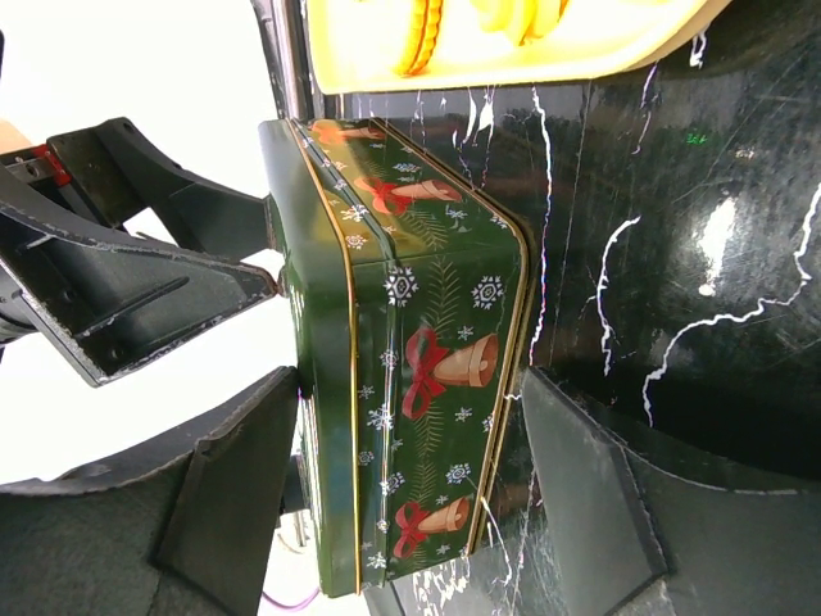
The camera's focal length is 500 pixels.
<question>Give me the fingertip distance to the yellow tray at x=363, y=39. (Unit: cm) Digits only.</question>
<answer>19.1</answer>
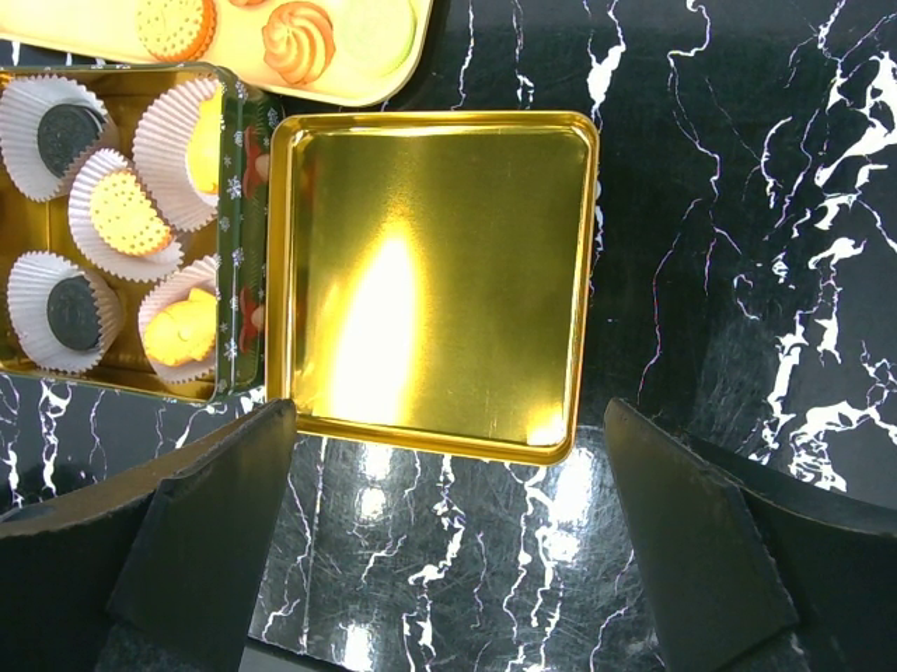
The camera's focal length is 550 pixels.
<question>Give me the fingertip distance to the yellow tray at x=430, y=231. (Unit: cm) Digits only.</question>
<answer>16.5</answer>
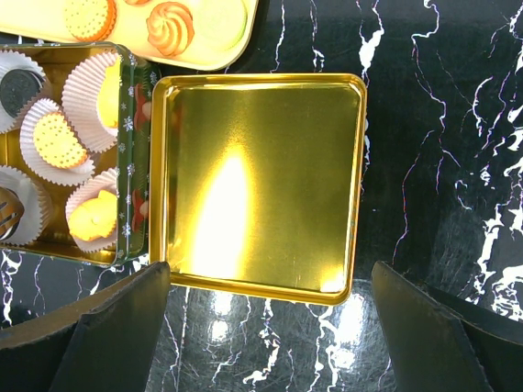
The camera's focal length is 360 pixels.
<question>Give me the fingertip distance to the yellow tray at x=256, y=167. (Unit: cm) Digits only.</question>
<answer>16.1</answer>
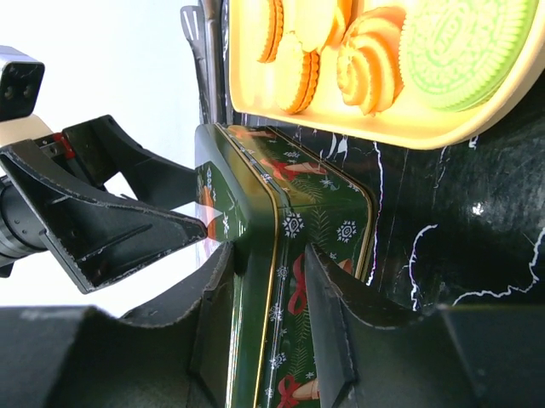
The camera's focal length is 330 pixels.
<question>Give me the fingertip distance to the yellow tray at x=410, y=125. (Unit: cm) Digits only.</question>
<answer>7.6</answer>
